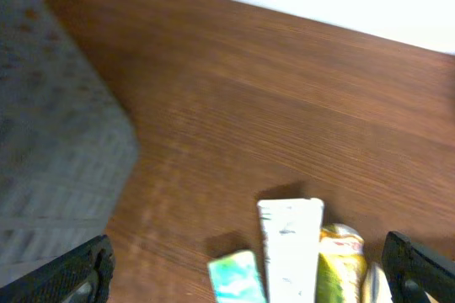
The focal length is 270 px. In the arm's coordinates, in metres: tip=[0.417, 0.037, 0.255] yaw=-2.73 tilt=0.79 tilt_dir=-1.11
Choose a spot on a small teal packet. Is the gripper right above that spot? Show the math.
Small teal packet: pixel (235, 277)
Going straight down, the gripper lands at: (260, 247)
Error right in the picture ≈ -0.028 m
Error up in the picture ≈ -0.032 m
Picture right, in the arm's axes = (cos(yaw), sin(yaw)) = (cos(-2.73), sin(-2.73)) = (-0.916, -0.400)
Picture up, in the arm's axes = (-sin(yaw), cos(yaw)) = (0.400, -0.916)
Move = error right * picture right + error up * picture up = -0.028 * (-0.916, -0.400) + (-0.032) * (0.400, -0.916) = (0.013, 0.041) m
Target = tip + move = (0.417, 0.037) + (0.013, 0.041) = (0.430, 0.078) m
Length of the move = sqrt(0.013^2 + 0.041^2) = 0.043 m
Lined up (within 0.02 m)? 0.043 >= 0.02, so no
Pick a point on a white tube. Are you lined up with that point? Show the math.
White tube: pixel (291, 215)
Going straight down, the gripper lands at: (260, 247)
Error right in the picture ≈ 0.039 m
Error up in the picture ≈ 0.037 m
Picture right, in the arm's axes = (cos(yaw), sin(yaw)) = (cos(-2.73), sin(-2.73)) = (-0.916, -0.400)
Picture up, in the arm's axes = (-sin(yaw), cos(yaw)) = (0.400, -0.916)
Move = error right * picture right + error up * picture up = 0.039 * (-0.916, -0.400) + 0.037 * (0.400, -0.916) = (-0.021, -0.049) m
Target = tip + move = (0.417, 0.037) + (-0.021, -0.049) = (0.396, -0.012) m
Length of the move = sqrt((-0.021)^2 + (-0.049)^2) = 0.053 m
Lined up (within 0.02 m)? 0.053 >= 0.02, so no
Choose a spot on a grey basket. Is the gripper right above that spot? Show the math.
Grey basket: pixel (59, 143)
Going straight down, the gripper lands at: (260, 247)
Error right in the picture ≈ -0.159 m
Error up in the picture ≈ 0.078 m
Picture right, in the arm's axes = (cos(yaw), sin(yaw)) = (cos(-2.73), sin(-2.73)) = (-0.916, -0.400)
Picture up, in the arm's axes = (-sin(yaw), cos(yaw)) = (0.400, -0.916)
Move = error right * picture right + error up * picture up = -0.159 * (-0.916, -0.400) + 0.078 * (0.400, -0.916) = (0.177, -0.008) m
Target = tip + move = (0.417, 0.037) + (0.177, -0.008) = (0.594, 0.029) m
Length of the move = sqrt(0.177^2 + (-0.008)^2) = 0.177 m
Lined up (within 0.02 m)? 0.177 >= 0.02, so no
